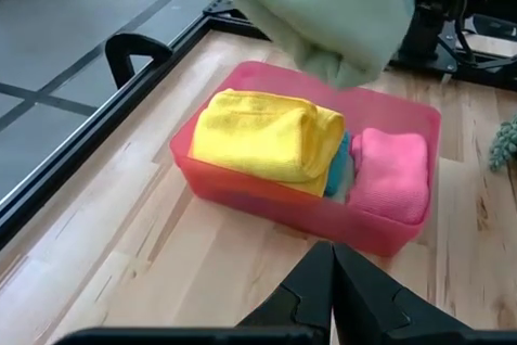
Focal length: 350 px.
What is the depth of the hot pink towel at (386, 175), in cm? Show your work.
True size ≈ 6.9 cm
Edges: (355, 174), (427, 178)
Size in pixels = √((427 - 355)² + (178 - 174)²) = 72 px
Depth = focal length × true size / size in pixels = 350 × 6.9 / 72 = 33.5 cm
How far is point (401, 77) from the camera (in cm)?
56.3
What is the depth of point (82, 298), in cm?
30.4
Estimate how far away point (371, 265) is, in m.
0.086
